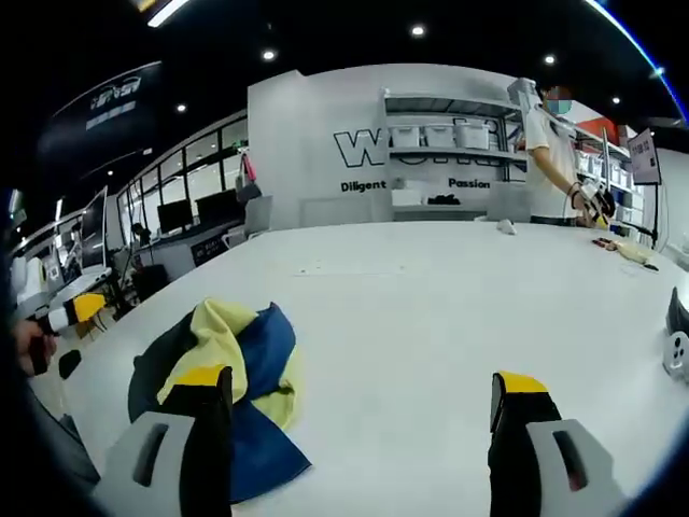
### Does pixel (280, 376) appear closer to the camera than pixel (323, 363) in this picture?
Yes

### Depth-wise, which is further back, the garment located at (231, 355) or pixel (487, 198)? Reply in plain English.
It would be pixel (487, 198).

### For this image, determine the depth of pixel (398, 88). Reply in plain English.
The camera is 207.9 centimeters from pixel (398, 88).

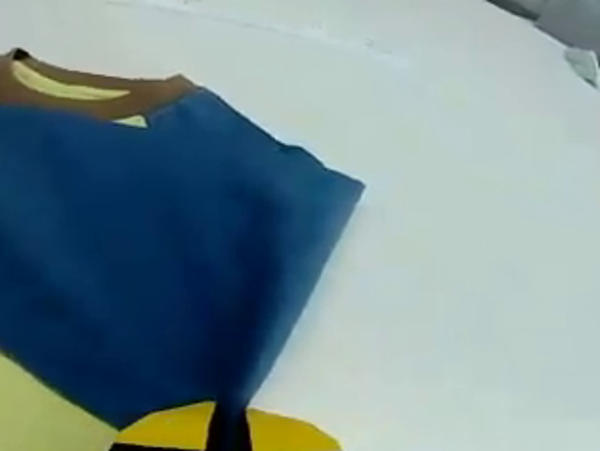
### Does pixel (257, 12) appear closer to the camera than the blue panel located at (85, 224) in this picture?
No

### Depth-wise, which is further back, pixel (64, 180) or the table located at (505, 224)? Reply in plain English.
It would be the table located at (505, 224).

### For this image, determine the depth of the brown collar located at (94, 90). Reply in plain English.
The camera is 20.3 centimeters from the brown collar located at (94, 90).

